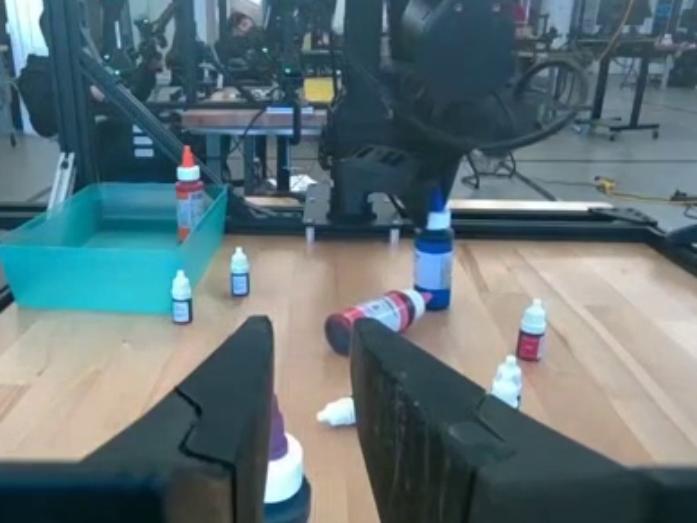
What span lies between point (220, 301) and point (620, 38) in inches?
173.28

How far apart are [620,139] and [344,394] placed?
14.729ft

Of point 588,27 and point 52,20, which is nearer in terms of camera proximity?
point 52,20

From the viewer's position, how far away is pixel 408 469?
0.262 ft

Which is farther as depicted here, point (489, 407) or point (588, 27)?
point (588, 27)

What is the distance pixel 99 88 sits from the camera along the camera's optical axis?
0.71 metres

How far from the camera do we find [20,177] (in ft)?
10.41

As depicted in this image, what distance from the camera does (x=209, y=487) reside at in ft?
0.16

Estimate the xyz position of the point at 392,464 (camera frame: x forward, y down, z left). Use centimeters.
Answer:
(8.5, 2.9, -0.6)

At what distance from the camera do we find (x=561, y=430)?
41.2cm

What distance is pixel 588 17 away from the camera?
4141 mm

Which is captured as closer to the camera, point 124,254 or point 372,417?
point 372,417

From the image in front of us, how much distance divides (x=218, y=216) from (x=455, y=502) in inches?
26.24

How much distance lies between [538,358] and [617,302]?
167 mm

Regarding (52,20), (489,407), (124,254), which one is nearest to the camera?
(489,407)

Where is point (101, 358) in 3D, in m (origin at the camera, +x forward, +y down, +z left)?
(0.457, 0.080, 0.203)

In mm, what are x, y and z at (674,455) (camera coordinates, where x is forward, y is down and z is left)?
(396, 120, -199)

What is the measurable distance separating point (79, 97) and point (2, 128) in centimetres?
392.8

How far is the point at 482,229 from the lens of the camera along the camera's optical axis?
0.78 m

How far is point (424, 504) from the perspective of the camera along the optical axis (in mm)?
75

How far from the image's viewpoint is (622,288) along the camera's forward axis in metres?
0.65

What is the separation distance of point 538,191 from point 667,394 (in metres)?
3.12

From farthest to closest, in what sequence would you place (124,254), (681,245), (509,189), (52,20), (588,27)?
(588,27) > (509,189) > (681,245) > (52,20) > (124,254)
